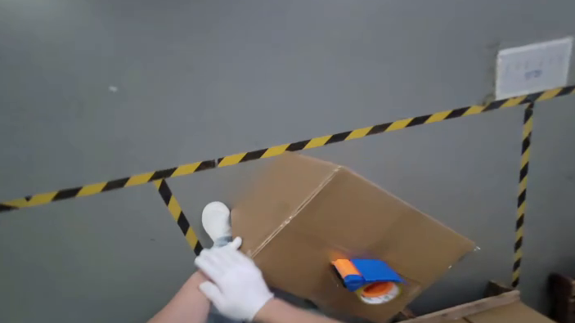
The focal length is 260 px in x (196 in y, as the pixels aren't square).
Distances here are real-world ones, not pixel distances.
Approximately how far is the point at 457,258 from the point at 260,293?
480 mm

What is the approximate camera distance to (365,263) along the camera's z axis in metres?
0.506

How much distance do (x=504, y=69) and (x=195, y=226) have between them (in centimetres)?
134.7

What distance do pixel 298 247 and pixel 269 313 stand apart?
161 millimetres

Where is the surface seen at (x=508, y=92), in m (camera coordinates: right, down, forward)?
(0.827, -0.329, 1.096)

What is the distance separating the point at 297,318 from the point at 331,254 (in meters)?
0.179

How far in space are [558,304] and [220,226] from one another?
93.14 inches

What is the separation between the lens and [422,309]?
1.431 m

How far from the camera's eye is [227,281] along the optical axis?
41.6cm

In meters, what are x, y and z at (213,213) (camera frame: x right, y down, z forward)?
(-0.262, 0.244, 0.856)

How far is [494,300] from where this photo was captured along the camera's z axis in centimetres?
127.7

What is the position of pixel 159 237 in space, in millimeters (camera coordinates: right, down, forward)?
(-480, 374, 884)

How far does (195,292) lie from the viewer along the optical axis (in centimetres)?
38.5

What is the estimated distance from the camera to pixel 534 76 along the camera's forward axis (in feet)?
3.611

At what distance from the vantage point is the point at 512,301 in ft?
4.230

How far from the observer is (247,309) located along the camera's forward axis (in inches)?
15.58

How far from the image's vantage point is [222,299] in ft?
1.296
